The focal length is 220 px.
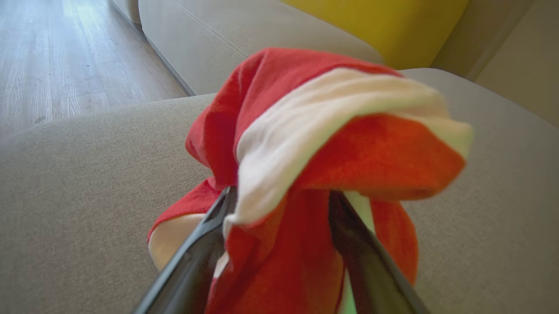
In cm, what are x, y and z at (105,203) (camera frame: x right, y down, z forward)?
(-13.1, 3.6, 16.0)

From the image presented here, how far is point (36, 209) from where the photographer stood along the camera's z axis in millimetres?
154

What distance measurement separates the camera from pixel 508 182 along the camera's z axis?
25.4 centimetres

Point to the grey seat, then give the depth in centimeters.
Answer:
[79, 183], 17.0 centimeters

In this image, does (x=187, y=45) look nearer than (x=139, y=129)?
No

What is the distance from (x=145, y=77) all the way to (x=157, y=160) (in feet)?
3.17

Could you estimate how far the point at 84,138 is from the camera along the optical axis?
0.680 ft

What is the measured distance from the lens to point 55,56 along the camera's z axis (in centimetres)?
95.8

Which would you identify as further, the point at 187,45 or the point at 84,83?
the point at 84,83

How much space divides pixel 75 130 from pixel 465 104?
624 millimetres

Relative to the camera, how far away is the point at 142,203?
6.39 inches

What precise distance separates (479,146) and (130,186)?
430 mm

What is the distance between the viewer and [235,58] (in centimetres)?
50.4

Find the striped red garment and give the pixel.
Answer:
(323, 118)

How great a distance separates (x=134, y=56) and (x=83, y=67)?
0.23 m

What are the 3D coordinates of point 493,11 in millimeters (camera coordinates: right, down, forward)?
(700, -471, 664)

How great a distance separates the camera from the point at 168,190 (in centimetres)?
17.2

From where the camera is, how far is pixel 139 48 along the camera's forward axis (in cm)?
114.7

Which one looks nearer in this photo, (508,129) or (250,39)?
(508,129)
